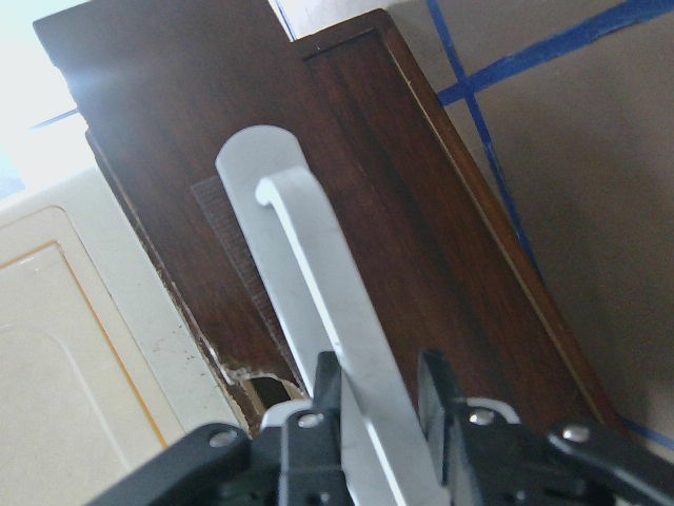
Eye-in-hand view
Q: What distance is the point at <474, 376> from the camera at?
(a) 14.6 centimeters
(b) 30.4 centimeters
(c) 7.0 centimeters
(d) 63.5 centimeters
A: (b)
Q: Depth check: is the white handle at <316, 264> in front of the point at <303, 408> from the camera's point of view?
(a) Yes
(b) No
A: (b)
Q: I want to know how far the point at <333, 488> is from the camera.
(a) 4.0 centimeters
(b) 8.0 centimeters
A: (b)
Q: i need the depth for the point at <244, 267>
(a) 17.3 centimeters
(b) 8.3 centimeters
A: (a)
